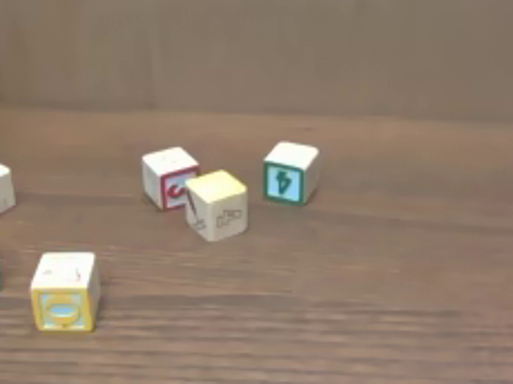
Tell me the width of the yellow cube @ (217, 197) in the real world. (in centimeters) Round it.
Roughly 4 centimeters
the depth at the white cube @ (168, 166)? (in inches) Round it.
Roughly 19 inches
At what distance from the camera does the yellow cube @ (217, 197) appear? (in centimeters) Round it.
Roughly 44 centimeters
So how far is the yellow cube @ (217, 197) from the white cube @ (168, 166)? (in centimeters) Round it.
Roughly 5 centimeters
